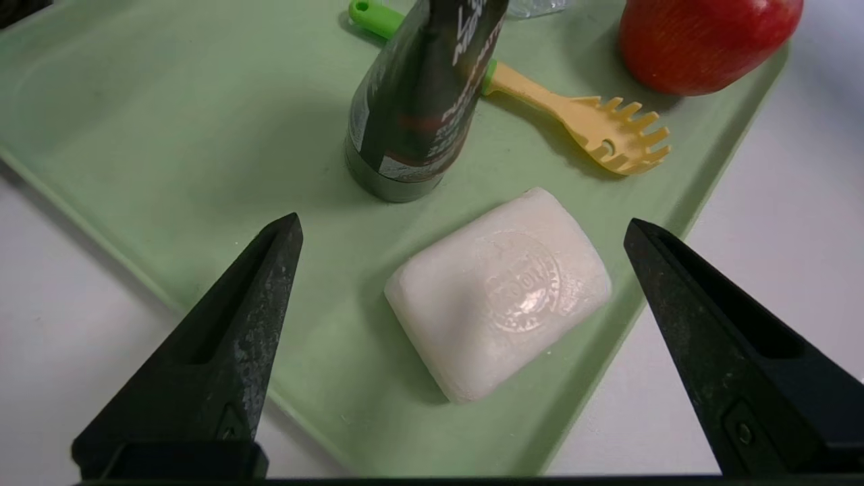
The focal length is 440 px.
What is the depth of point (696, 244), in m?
0.238
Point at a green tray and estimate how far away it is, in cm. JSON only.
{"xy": [175, 98], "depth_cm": 18.5}
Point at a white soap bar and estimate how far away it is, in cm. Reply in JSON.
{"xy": [490, 294], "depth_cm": 16.8}
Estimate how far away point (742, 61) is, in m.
0.209
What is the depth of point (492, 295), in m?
0.168
